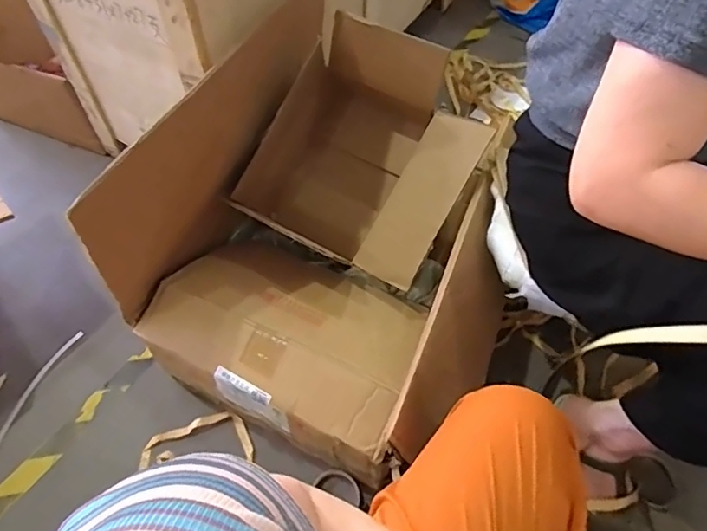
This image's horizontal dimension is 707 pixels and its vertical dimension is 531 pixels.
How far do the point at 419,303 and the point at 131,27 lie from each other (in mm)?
750

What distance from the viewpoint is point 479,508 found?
52.6cm

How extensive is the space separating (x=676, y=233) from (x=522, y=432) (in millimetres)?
257

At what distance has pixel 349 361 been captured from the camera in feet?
2.551

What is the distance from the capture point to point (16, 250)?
1.204 meters

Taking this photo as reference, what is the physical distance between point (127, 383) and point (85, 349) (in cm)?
13.3

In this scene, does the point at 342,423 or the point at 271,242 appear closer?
the point at 342,423

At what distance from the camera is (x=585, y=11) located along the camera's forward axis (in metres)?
0.516

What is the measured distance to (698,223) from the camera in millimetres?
413

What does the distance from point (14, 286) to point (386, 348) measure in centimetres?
95.1

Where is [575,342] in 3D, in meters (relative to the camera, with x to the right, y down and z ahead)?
(0.415, 0.139, 1.021)

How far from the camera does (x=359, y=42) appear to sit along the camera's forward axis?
921mm

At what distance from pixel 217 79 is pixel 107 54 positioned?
1.542 feet

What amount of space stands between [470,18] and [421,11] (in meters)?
0.312

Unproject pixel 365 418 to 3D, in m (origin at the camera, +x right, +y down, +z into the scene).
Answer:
(0.014, 0.213, 0.750)

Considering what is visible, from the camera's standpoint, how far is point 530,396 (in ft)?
1.969

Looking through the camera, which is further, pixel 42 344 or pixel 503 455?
pixel 42 344

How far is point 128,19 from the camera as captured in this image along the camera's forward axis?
0.876 metres

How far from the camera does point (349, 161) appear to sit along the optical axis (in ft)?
3.509

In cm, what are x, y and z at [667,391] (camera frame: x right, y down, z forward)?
(40.3, 15.7, 71.7)

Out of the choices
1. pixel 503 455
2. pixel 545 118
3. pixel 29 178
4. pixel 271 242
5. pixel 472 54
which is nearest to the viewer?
pixel 503 455

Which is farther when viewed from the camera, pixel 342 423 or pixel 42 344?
pixel 42 344

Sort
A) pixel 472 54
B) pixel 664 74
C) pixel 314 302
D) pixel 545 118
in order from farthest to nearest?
pixel 472 54
pixel 314 302
pixel 545 118
pixel 664 74
